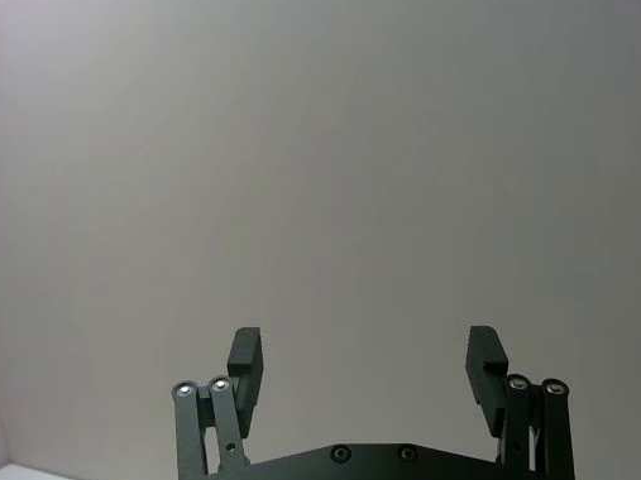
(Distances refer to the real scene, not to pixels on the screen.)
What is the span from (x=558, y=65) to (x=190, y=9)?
0.31m

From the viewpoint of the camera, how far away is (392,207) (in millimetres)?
350

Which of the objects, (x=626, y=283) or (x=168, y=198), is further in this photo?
(x=168, y=198)

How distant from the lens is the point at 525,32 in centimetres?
28.2

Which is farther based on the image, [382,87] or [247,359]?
[382,87]

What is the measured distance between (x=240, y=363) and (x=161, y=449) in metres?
0.48

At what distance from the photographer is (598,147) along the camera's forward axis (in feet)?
0.89

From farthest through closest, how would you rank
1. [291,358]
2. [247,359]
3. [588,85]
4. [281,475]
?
[291,358]
[588,85]
[247,359]
[281,475]

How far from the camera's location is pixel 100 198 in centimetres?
55.0

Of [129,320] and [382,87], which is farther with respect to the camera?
[129,320]

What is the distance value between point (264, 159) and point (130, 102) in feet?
0.59

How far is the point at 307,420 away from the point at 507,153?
0.28 meters

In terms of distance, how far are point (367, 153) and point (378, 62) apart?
6.2 cm

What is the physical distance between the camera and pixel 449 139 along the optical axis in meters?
0.32

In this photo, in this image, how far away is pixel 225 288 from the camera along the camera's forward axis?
46.0 centimetres

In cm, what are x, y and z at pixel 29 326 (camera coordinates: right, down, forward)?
(-40.4, 12.0, 69.7)

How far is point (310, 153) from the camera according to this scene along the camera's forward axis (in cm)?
38.2

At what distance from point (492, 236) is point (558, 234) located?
0.04 meters

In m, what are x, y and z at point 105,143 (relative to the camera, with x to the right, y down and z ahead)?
(-0.228, -0.103, 0.529)

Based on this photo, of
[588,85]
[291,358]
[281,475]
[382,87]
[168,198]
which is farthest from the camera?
[168,198]

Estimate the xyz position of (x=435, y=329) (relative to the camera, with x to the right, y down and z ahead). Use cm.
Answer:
(8.1, 6.3, 34.7)

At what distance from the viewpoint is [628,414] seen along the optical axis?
0.937 ft

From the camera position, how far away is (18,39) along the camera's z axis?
59.3cm
